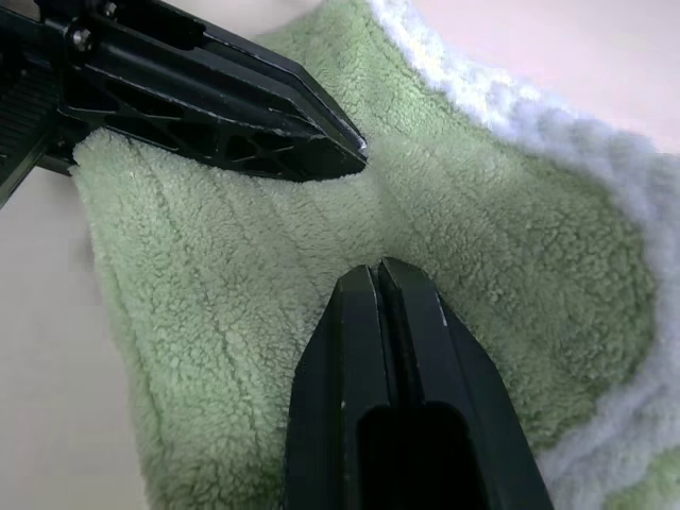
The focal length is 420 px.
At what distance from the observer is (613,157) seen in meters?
0.085

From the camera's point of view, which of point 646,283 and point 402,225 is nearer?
point 646,283

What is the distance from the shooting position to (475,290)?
0.085 metres

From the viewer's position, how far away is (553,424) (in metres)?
0.067

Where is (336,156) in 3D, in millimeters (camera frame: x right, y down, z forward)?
(0, -25, 109)

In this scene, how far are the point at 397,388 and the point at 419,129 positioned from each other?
7.3 cm

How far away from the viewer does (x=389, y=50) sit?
0.119 metres

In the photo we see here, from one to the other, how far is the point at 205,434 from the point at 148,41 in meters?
0.083

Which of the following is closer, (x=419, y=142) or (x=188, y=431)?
(x=188, y=431)

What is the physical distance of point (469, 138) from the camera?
0.105 meters

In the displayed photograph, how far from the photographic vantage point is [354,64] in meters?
0.120

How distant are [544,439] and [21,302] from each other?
0.117m

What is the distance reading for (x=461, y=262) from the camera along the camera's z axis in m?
0.089

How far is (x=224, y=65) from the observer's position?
0.100m

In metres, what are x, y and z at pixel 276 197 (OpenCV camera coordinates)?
(-0.015, -0.015, 0.110)

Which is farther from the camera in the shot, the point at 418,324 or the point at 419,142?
the point at 419,142

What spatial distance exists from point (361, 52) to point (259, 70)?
0.033 meters

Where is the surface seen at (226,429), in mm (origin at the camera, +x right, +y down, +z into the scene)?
(-19, 31, 73)

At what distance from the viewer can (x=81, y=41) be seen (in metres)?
0.088

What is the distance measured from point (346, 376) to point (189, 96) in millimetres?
76

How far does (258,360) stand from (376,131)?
69mm
